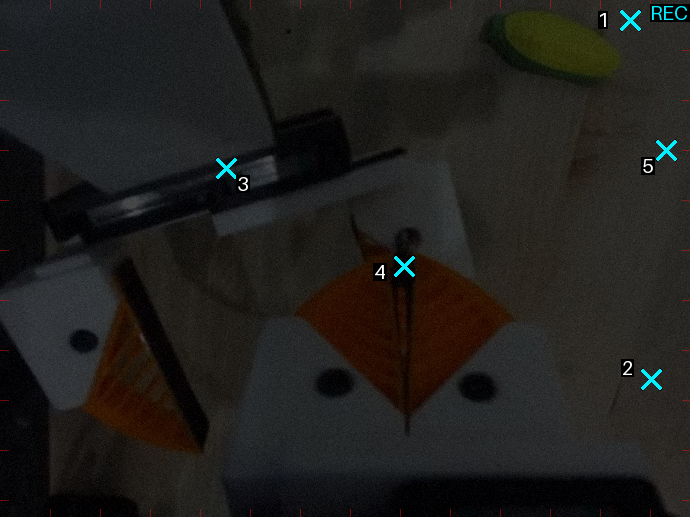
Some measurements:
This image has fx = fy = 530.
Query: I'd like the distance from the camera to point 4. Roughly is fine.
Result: 18 centimeters.
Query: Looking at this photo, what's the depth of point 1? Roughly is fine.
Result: 34 centimeters.
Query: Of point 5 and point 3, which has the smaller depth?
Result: Point 3.
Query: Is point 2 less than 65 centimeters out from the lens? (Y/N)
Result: Y.
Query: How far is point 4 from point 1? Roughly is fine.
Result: 28 centimeters.
